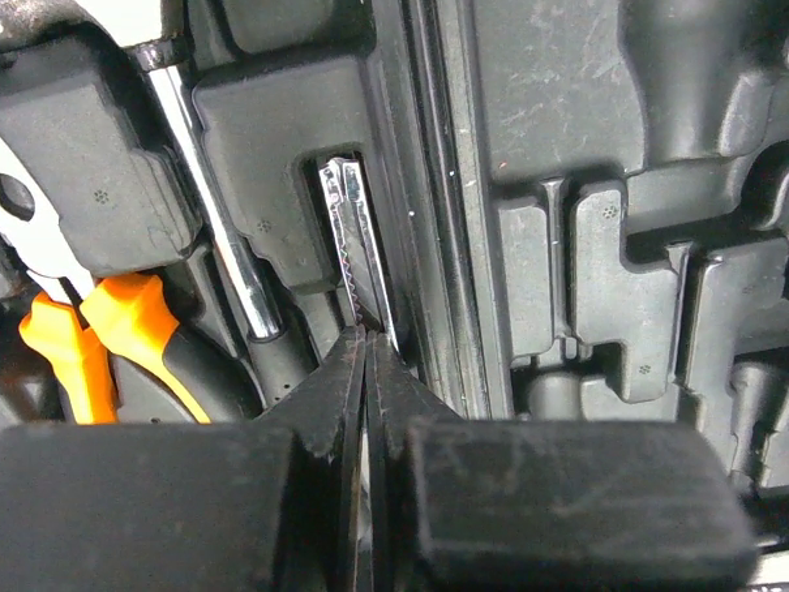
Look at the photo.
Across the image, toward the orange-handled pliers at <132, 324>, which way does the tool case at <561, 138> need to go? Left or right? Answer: left
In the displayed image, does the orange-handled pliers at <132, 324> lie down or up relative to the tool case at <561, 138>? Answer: down
